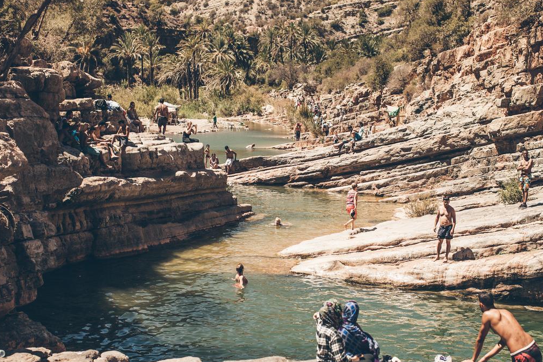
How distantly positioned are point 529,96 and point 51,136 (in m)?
20.6

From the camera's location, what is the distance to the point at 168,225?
21848 mm

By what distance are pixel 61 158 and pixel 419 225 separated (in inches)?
453

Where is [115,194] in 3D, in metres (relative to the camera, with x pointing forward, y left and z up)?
(19.79, 5.26, -0.47)

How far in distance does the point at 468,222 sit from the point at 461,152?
13436 mm

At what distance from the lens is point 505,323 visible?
811cm

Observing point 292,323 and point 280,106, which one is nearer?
point 292,323

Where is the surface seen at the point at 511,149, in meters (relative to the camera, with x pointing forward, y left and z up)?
(27.23, -11.46, 1.49)

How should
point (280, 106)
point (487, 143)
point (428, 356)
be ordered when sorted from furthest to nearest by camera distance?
point (280, 106) → point (487, 143) → point (428, 356)

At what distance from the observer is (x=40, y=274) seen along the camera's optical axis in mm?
14905

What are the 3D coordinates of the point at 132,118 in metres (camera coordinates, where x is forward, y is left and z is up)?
(27.02, 6.39, 2.86)

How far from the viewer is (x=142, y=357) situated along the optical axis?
482 inches

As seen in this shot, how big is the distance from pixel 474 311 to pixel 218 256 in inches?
350

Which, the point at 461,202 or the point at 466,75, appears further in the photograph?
the point at 466,75

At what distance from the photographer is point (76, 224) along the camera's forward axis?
62.1ft

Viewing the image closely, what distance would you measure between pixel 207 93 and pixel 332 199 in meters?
52.5

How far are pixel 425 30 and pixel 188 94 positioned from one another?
39477 millimetres

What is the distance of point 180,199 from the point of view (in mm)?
22946

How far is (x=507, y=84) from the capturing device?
1103 inches

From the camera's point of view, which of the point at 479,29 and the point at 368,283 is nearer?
the point at 368,283

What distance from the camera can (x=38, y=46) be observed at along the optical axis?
91.9 feet

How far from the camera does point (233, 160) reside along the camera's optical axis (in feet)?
121

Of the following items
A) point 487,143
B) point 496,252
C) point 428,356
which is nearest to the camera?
point 428,356
